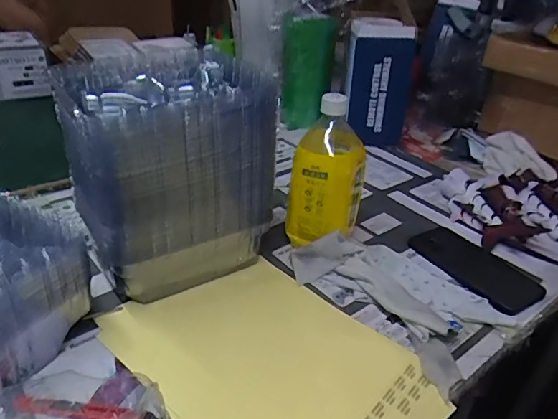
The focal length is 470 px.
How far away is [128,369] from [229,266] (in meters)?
0.163

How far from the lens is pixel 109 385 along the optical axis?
0.422m

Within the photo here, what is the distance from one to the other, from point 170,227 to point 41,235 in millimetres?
130

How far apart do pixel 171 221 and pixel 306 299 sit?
181 millimetres

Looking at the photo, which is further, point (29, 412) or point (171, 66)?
point (171, 66)

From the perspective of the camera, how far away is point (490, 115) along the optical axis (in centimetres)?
90.4

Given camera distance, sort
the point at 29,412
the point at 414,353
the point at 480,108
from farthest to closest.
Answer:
1. the point at 480,108
2. the point at 414,353
3. the point at 29,412

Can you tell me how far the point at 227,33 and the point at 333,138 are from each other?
68.2cm

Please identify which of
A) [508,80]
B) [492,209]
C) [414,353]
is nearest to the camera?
[414,353]

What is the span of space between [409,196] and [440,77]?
42.2 cm

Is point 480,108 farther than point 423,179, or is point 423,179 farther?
point 480,108

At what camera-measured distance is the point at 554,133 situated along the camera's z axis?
0.811 metres

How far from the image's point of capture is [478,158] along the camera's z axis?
890mm

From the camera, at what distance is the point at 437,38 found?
43.32 inches

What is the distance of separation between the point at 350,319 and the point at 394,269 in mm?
105

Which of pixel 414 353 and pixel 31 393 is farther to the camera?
pixel 414 353

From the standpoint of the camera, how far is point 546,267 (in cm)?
62.9

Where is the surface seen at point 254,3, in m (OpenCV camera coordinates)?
(-0.052, -0.446, 1.020)

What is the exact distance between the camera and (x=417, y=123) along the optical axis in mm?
1042

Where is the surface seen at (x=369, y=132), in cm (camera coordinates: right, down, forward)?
(17.4, -14.9, 91.4)

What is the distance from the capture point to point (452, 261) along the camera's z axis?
0.609m

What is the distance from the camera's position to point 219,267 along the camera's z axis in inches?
21.79

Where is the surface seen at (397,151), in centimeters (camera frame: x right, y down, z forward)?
(23.0, -11.3, 91.5)
